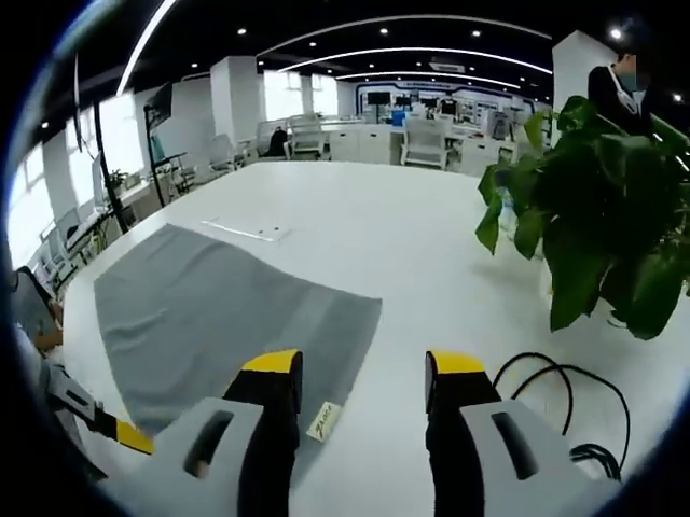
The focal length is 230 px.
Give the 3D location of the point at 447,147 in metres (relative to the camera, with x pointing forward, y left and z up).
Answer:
(2.147, -0.989, 1.126)

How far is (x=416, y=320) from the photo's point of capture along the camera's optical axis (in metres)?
0.25

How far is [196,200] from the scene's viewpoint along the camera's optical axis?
69.4 cm

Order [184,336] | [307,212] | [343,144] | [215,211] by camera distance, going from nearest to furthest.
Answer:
[184,336] < [307,212] < [215,211] < [343,144]

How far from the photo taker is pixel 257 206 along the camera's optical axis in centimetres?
57.2

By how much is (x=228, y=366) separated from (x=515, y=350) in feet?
1.07

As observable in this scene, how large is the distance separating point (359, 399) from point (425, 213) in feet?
1.32

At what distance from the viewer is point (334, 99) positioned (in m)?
6.21

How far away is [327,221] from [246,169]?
0.82 meters

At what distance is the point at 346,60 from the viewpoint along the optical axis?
4.82 metres

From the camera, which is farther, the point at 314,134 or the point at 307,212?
the point at 314,134

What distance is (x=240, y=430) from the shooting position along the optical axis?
0.04 metres

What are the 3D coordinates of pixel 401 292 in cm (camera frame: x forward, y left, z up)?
(29.4, -5.9, -5.5)

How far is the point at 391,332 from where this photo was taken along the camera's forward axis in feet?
0.80

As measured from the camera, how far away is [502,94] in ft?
14.70

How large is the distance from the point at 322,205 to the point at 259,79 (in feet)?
19.49

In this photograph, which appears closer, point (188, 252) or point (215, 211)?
point (188, 252)
